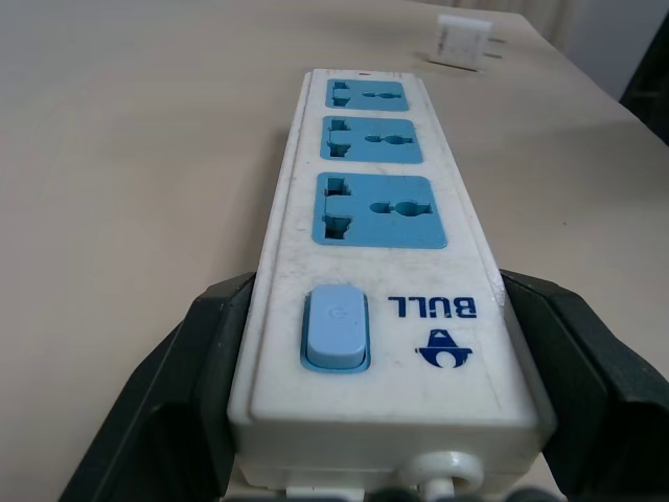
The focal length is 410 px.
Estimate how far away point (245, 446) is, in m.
0.069
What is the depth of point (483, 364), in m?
0.074
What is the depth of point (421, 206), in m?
0.112
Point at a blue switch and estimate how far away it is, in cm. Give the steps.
Pixel: (336, 337)
Edge pixels: (304, 328), (367, 328)
Size in pixels = 367 − 304 = 63 px
Real size ≈ 1.1 cm
Depth = focal length × real size / size in pixels = 410 × 1.1 / 63 = 7.2 cm
